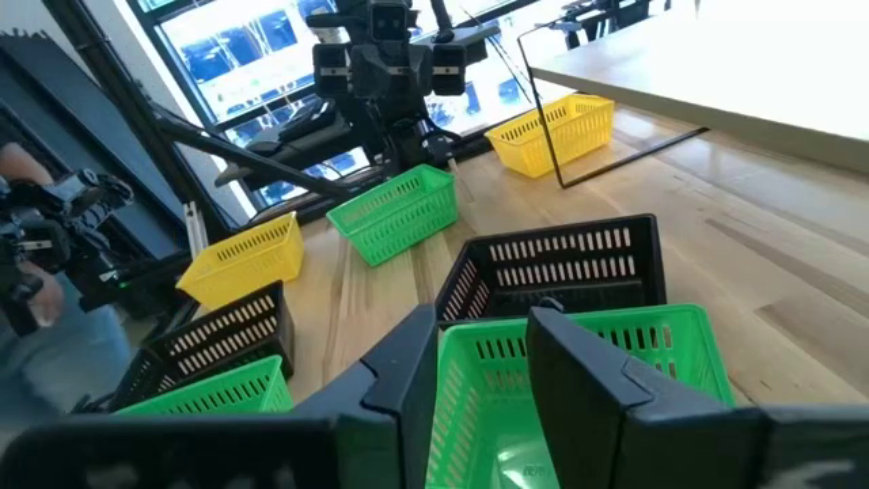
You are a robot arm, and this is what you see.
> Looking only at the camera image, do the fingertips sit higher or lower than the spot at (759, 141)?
lower
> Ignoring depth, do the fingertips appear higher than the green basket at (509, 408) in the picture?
yes
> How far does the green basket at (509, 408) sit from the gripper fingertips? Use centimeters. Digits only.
21
